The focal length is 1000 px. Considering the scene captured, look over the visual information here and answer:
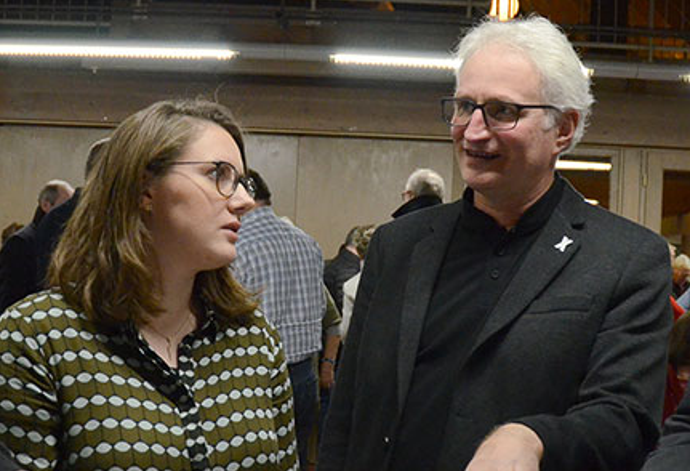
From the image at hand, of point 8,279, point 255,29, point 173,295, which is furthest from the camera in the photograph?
point 255,29

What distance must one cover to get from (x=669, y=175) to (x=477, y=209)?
894 centimetres

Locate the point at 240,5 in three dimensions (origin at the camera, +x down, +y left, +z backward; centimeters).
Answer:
(-222, 101, -978)

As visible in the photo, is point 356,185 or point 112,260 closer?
point 112,260

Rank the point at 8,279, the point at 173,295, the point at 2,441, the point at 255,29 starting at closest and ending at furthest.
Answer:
the point at 2,441
the point at 173,295
the point at 8,279
the point at 255,29

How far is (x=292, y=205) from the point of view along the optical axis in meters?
10.3

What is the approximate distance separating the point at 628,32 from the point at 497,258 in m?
8.14

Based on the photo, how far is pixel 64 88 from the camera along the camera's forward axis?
34.1 ft

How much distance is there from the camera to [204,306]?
212 cm

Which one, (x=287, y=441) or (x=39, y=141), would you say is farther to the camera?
(x=39, y=141)

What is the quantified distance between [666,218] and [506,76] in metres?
12.7

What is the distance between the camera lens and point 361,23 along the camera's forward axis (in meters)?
9.61

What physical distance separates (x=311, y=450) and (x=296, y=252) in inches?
82.6

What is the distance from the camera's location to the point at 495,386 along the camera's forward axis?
2.03m

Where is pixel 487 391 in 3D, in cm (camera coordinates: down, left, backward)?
(32, -29, -203)

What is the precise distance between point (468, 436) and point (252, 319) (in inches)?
20.7

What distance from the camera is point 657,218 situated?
1036 cm

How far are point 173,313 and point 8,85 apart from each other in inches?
359

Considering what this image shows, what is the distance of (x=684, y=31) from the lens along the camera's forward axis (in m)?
9.91

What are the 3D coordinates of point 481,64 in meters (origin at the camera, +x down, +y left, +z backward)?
(-0.37, -0.30, -2.22)

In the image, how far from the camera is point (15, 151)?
34.2ft

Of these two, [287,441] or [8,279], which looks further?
[8,279]

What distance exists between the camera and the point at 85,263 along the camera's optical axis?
6.53 ft
